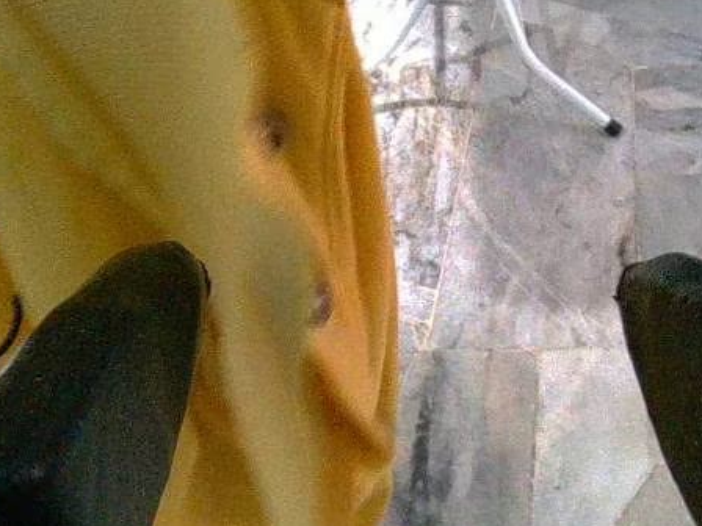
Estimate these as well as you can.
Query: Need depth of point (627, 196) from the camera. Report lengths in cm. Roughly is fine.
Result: Approximately 106 centimetres
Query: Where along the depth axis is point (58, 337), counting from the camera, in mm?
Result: Approximately 70 millimetres
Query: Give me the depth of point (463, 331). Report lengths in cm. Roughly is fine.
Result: Approximately 93 centimetres
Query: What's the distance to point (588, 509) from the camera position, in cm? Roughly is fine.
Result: Approximately 77 centimetres
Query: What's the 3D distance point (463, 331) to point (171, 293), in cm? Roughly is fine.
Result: Approximately 87 centimetres
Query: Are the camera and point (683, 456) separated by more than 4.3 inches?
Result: No
